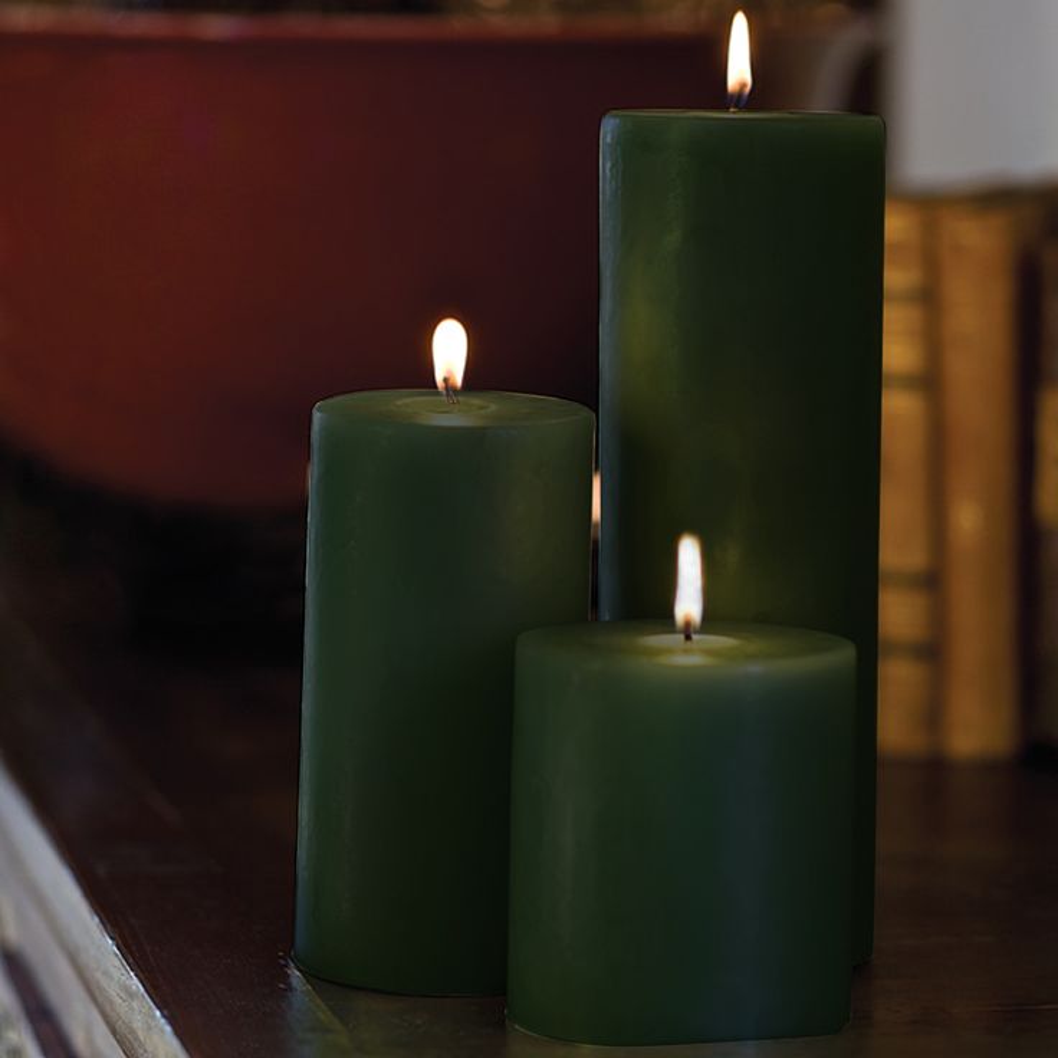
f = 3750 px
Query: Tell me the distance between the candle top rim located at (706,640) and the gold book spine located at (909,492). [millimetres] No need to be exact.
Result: 368 millimetres
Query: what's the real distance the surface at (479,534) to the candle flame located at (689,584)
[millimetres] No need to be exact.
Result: 50 millimetres
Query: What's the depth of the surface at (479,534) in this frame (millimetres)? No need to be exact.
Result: 861 millimetres
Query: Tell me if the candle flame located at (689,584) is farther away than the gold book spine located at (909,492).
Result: no
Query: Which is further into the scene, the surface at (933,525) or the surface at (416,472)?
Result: the surface at (933,525)
